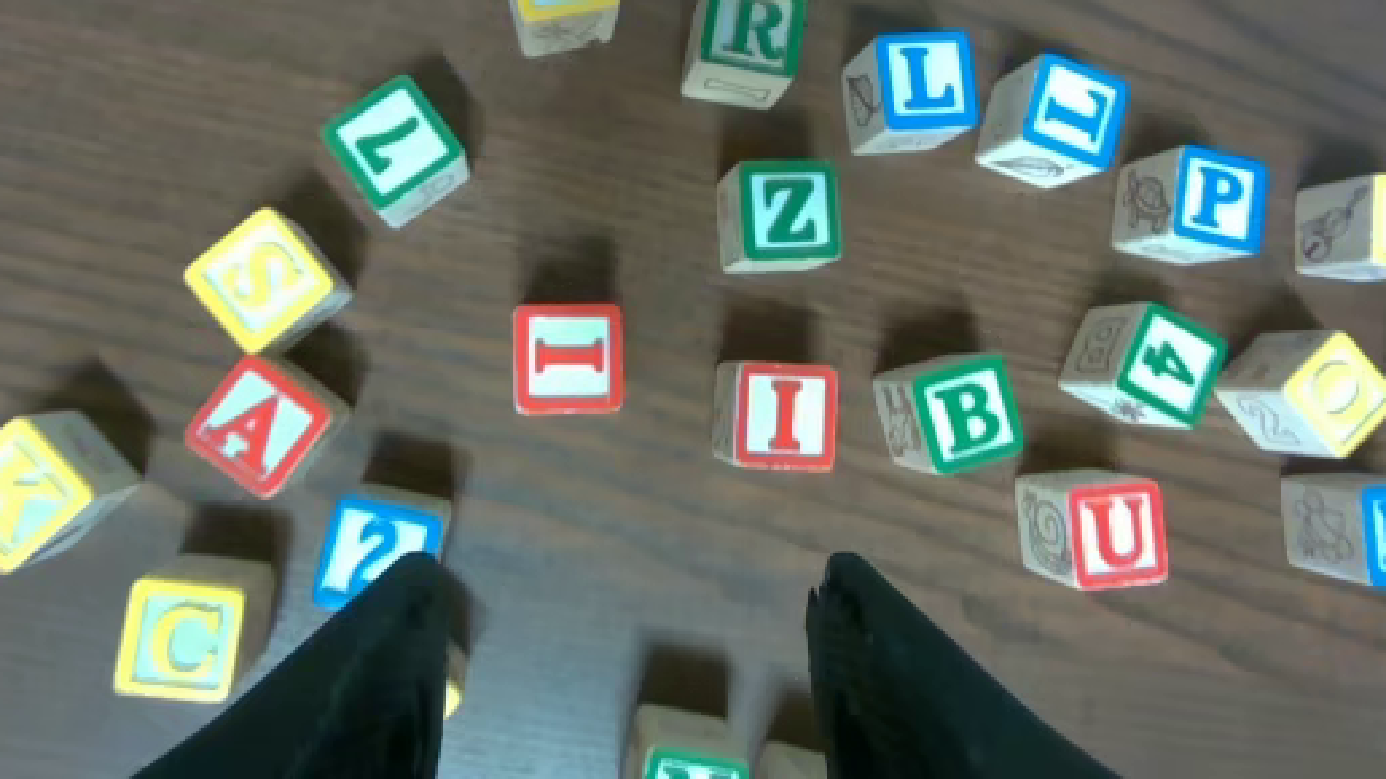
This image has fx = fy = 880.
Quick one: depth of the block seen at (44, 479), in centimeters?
about 22.7 cm
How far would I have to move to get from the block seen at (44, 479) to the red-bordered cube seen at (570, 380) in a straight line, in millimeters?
about 141 mm
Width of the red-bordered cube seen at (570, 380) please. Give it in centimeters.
about 3.0 cm
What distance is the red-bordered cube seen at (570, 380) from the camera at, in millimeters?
about 245 mm
